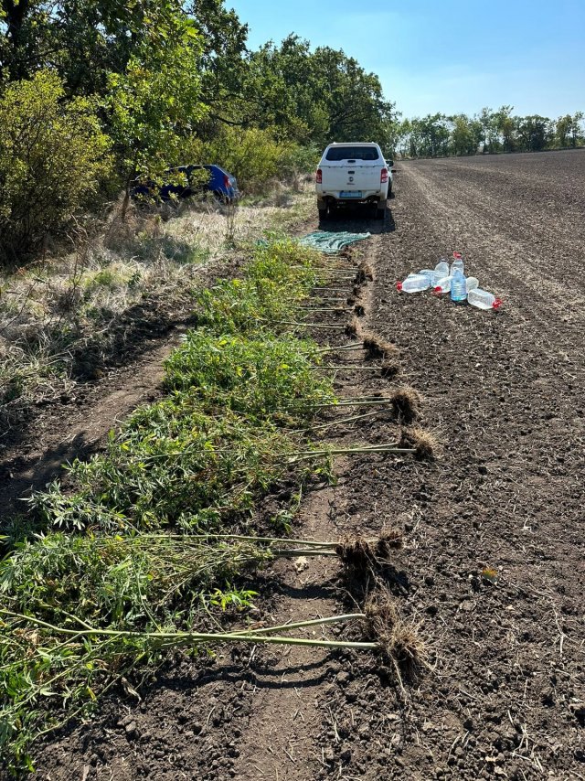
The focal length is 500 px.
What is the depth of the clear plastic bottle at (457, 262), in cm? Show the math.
Opposite edges: (454, 252), (454, 274)
True size ≈ 31.6 cm
Apparent size = 274 − 252 = 22 px
Distance from the camera = focal length × true size ÷ apparent size = 500 × 31.6 ÷ 22 = 718.2 cm
